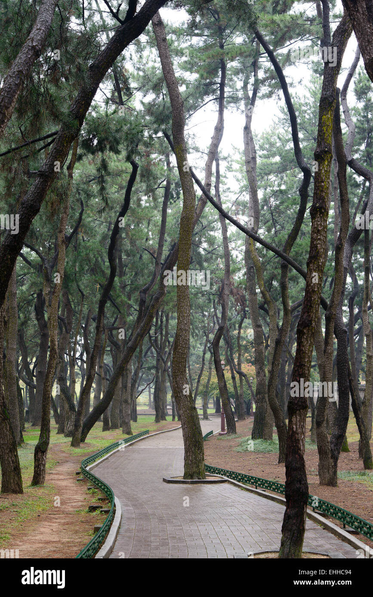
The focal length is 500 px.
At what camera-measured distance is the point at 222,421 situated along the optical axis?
94.0 ft

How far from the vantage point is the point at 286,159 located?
86.3 ft

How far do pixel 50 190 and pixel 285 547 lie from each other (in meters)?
7.04

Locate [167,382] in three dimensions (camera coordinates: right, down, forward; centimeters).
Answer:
(-294, 1279, 7662)

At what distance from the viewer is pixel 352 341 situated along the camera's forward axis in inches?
884

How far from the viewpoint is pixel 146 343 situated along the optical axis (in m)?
42.1

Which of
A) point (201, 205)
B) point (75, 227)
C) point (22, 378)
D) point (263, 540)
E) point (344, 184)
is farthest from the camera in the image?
point (22, 378)

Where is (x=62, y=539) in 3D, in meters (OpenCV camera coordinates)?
(-1.75, 3.41, 7.11)

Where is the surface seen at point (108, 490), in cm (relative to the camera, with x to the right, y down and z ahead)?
(-152, 375, 983)

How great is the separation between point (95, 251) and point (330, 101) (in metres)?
16.9

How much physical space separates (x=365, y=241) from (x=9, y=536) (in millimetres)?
11695

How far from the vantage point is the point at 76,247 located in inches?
869

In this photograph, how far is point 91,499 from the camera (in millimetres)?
10328

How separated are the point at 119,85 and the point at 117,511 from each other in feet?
39.9

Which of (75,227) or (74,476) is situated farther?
(75,227)

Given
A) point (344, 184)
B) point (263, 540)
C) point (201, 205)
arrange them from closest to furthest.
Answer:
point (263, 540)
point (344, 184)
point (201, 205)

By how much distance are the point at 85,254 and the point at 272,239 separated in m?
8.19

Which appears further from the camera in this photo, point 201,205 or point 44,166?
point 201,205

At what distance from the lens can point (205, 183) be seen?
56.7 feet

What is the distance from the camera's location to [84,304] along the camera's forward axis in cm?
2652

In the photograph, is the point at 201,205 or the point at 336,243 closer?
the point at 336,243

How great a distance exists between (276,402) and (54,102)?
9.96 metres
